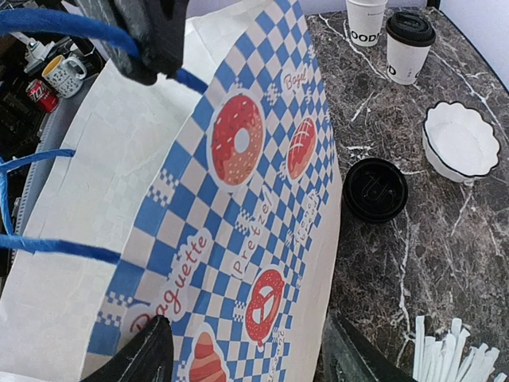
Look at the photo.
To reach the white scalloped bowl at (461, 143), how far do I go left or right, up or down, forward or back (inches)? 13.6 inches to the right / 0.4 inches up / 11.1 inches forward
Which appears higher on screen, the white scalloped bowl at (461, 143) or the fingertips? the white scalloped bowl at (461, 143)
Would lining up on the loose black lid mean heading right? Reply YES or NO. YES
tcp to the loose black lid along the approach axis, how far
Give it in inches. 9.9 inches
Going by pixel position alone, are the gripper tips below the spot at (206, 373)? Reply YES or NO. NO
